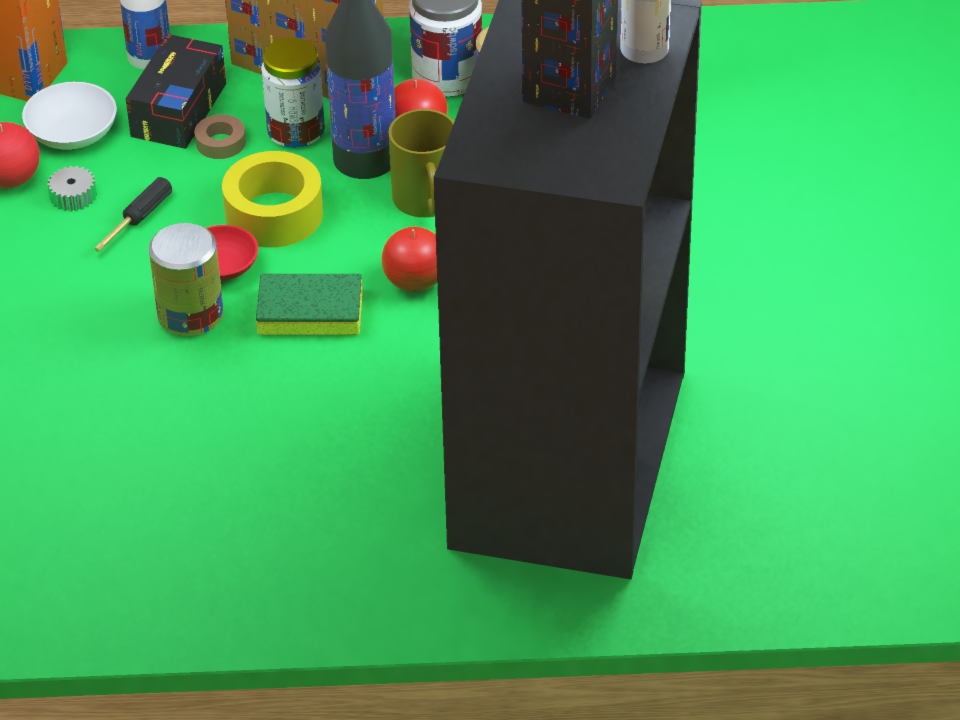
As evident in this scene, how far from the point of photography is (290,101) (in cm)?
346.6

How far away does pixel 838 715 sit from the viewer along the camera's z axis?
4073 mm

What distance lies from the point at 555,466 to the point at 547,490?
38 millimetres

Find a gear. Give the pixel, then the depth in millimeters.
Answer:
[72,188], 3445 millimeters

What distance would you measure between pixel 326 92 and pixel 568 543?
805 millimetres

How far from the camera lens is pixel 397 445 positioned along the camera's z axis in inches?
125.11

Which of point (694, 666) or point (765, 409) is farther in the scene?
point (765, 409)

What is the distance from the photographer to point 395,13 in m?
5.180

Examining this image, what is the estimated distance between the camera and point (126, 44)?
3.625m

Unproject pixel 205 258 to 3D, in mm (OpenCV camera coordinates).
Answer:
(-299, -110, 3232)

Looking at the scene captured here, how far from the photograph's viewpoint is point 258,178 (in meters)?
3.447

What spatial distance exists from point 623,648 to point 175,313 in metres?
0.659

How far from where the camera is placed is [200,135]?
3.514m

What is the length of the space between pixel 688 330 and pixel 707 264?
11.0 centimetres

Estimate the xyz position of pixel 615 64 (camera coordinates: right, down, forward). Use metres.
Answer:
(0.128, -0.278, 2.795)

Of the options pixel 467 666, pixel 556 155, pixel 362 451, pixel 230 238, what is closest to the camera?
pixel 556 155

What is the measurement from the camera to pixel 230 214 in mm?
3398
